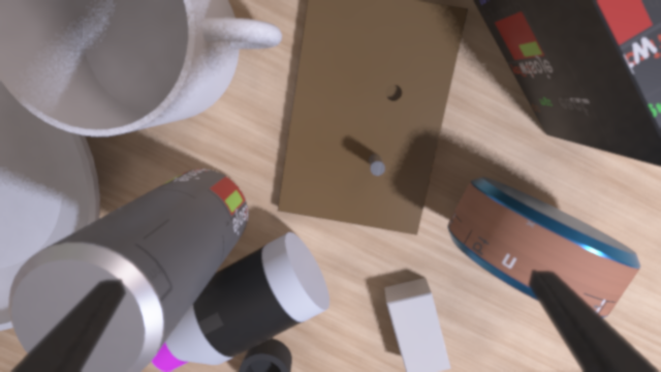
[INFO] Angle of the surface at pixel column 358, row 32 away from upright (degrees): 90 deg
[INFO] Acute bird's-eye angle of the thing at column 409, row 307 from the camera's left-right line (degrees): 74 deg
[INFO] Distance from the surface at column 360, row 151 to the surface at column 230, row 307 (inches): 4 in
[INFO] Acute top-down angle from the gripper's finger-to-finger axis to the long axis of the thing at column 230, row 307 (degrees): 29 deg
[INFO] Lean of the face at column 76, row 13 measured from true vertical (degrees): 0 deg
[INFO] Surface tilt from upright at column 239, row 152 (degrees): 90 deg
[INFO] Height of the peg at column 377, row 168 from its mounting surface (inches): 1 in
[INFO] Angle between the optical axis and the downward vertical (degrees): 14 deg
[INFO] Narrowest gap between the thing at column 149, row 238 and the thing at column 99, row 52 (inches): 1 in
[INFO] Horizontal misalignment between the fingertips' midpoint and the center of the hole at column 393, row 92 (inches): 2 in
